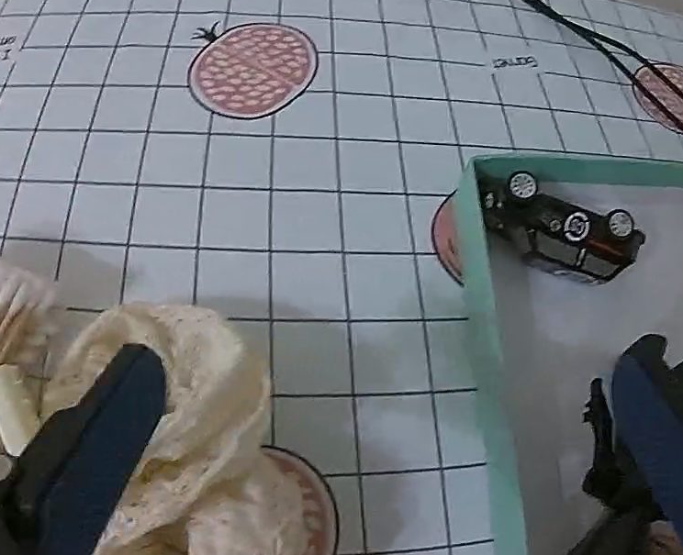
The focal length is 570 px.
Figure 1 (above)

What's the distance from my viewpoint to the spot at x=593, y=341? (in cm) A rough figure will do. 22 centimetres
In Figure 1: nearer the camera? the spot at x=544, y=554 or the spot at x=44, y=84 the spot at x=544, y=554
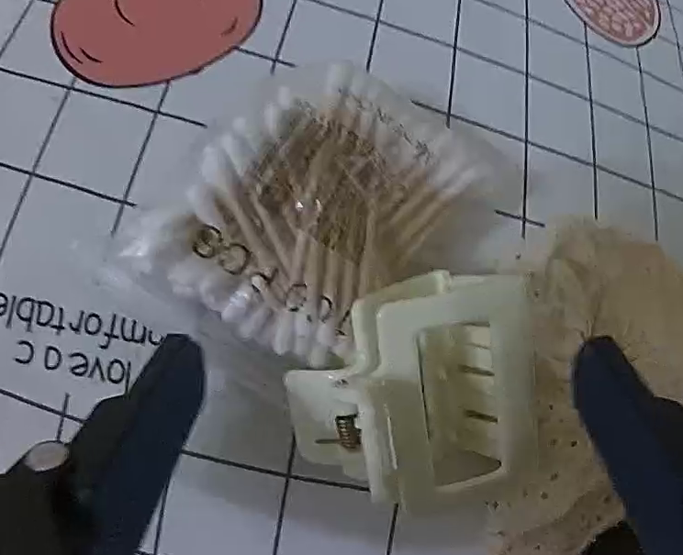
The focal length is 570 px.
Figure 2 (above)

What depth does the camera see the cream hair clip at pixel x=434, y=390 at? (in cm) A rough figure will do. 11 centimetres
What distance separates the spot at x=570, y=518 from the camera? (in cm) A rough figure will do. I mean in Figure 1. 18 centimetres
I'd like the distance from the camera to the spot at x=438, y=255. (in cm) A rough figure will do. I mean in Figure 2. 16 centimetres
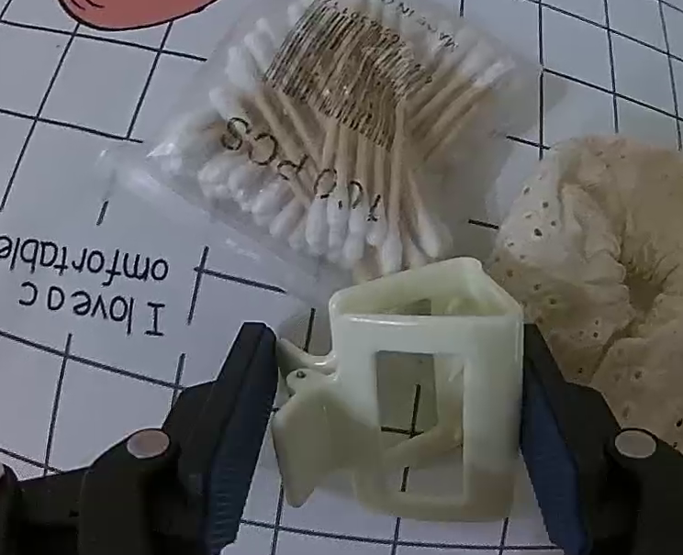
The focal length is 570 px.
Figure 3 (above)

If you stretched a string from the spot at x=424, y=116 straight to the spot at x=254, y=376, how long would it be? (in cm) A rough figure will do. 7 centimetres
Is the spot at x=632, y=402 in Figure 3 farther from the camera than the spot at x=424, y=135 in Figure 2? no
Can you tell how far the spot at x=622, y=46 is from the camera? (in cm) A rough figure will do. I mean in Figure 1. 30 centimetres
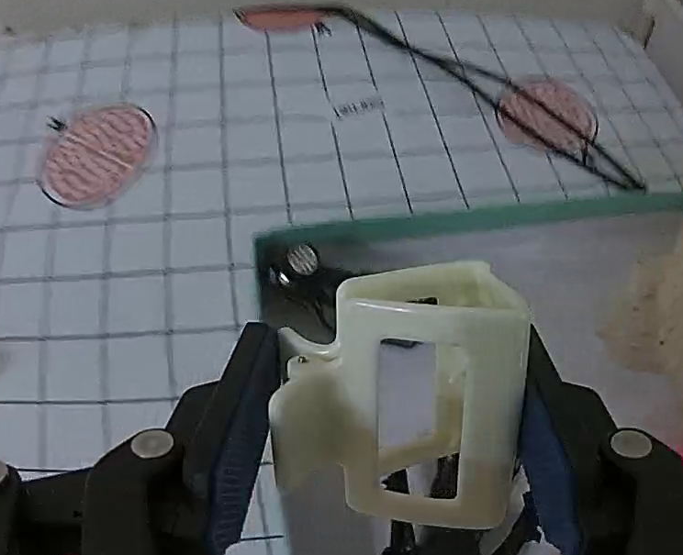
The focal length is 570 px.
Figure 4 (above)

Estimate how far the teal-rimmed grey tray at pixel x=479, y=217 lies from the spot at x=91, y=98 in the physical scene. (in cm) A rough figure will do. 22 centimetres
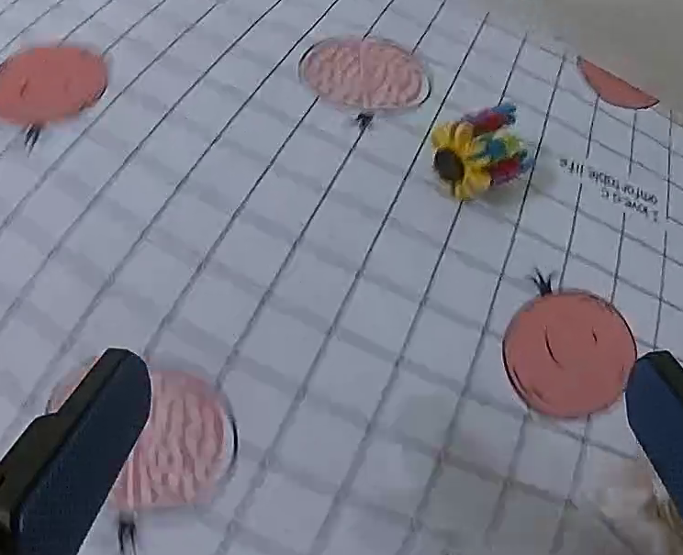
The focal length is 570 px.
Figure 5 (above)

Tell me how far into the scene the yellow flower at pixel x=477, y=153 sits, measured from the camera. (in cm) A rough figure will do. 24 centimetres
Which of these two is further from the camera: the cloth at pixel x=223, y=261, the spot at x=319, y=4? the spot at x=319, y=4
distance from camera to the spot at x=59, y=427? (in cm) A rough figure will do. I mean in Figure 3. 12 centimetres
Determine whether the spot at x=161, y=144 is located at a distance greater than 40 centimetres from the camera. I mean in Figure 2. no
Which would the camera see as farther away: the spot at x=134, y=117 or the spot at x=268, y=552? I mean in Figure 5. the spot at x=134, y=117
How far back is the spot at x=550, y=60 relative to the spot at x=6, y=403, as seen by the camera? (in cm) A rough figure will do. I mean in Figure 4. 13 centimetres
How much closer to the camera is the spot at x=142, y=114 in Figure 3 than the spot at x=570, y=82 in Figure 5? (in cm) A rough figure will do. 18 centimetres
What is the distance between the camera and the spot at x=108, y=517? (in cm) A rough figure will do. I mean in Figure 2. 7 centimetres
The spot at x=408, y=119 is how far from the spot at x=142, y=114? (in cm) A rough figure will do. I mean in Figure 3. 7 centimetres
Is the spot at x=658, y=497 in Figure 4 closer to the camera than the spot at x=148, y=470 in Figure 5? yes
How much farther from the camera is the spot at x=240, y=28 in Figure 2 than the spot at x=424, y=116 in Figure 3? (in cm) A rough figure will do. 4 centimetres
